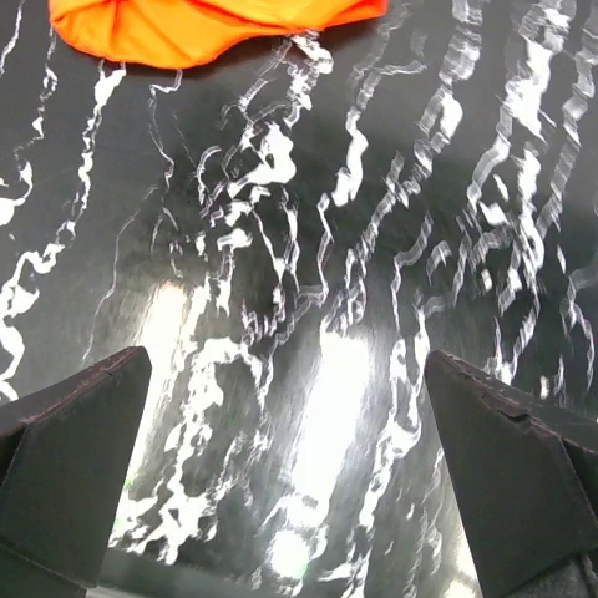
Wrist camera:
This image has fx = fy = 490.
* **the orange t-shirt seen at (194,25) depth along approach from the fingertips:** 26.2 cm.
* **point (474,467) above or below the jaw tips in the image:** Below.
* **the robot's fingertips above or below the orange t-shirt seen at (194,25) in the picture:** Below.
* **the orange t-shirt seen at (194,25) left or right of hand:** Left.
